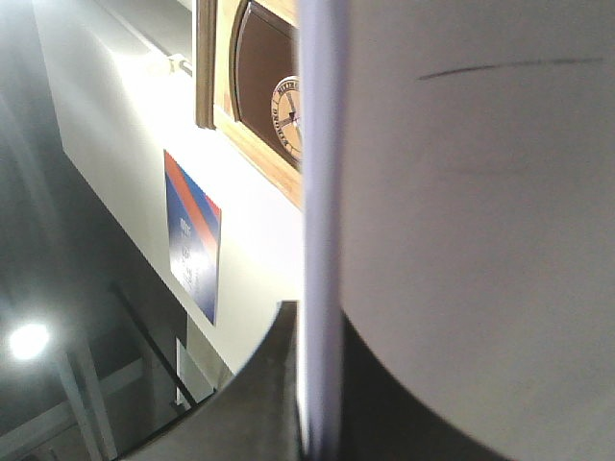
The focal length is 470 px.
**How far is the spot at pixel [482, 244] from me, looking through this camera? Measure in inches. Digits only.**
9.8

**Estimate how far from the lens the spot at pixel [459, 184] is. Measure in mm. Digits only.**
211

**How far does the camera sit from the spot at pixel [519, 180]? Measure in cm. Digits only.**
22.4

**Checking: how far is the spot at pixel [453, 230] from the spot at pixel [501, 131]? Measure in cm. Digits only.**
5.3

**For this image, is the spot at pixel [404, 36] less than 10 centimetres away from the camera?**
No

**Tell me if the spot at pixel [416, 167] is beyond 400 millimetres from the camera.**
No

